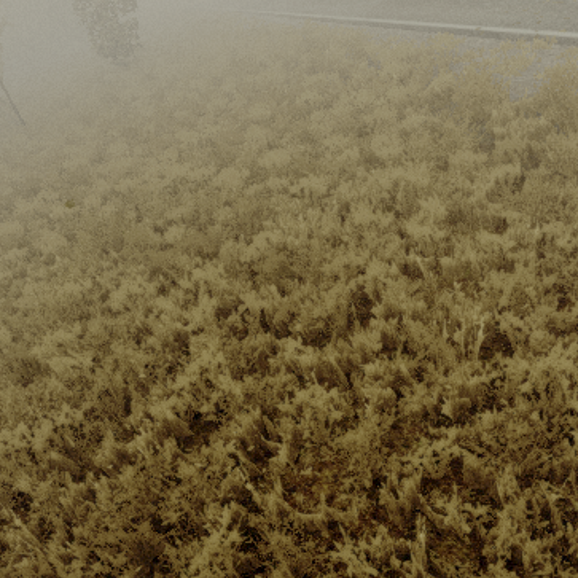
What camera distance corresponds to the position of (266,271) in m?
6.30

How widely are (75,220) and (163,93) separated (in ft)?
32.0

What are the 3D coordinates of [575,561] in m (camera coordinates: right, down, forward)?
(1.83, 1.75, 3.31)

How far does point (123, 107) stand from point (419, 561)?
19.5 meters

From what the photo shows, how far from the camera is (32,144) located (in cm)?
1772

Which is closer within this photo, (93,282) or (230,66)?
(93,282)

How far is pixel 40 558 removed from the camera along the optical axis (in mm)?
3950

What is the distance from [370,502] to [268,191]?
6419mm

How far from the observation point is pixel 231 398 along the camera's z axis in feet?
15.9

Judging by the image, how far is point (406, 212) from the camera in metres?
7.54

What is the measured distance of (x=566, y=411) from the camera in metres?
4.27

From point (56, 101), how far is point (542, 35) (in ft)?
70.1

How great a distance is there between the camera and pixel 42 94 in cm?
2863

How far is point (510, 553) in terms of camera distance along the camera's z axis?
3.28 metres

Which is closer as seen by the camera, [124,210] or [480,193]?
[480,193]

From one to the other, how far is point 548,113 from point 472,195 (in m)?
2.08

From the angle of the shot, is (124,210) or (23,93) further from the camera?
(23,93)

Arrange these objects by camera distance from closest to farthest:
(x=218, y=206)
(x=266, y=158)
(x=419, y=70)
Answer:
1. (x=218, y=206)
2. (x=266, y=158)
3. (x=419, y=70)

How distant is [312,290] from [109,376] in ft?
8.26

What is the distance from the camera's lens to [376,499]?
13.2 feet

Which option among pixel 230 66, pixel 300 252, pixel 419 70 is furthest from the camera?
pixel 230 66
